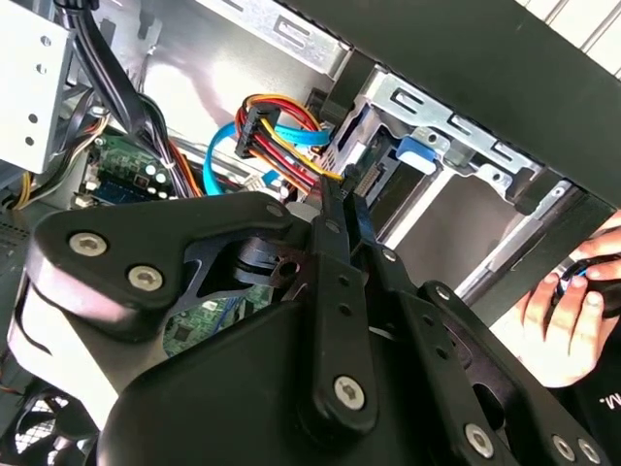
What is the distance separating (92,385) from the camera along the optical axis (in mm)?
65

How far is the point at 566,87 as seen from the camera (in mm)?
133

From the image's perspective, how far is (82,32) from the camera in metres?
0.16

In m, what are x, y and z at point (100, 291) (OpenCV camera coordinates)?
(-0.035, 0.010, 0.064)

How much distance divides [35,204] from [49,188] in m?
0.03

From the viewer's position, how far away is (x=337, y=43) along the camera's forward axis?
0.13 metres

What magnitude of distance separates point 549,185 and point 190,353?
0.16 meters

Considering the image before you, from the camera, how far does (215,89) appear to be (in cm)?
29.7

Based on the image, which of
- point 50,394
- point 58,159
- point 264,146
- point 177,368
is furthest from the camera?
point 50,394

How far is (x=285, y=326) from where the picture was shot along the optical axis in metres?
0.08

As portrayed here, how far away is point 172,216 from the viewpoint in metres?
0.09

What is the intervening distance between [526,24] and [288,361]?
0.416 feet

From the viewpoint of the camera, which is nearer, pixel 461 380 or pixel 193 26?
pixel 461 380

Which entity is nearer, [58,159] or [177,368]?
[177,368]

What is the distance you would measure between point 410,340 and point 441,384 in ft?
0.04

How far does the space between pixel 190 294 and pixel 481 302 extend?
146 mm

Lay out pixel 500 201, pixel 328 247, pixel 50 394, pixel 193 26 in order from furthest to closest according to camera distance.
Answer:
1. pixel 50 394
2. pixel 193 26
3. pixel 500 201
4. pixel 328 247

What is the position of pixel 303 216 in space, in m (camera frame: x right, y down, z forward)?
(-0.002, -0.005, 0.128)

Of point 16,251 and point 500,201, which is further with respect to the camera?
point 16,251

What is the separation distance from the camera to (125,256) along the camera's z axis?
2.82 inches

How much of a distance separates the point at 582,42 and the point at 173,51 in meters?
0.31

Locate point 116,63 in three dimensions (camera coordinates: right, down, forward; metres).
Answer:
(-0.087, -0.076, 0.172)

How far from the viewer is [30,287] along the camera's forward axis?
6.8cm
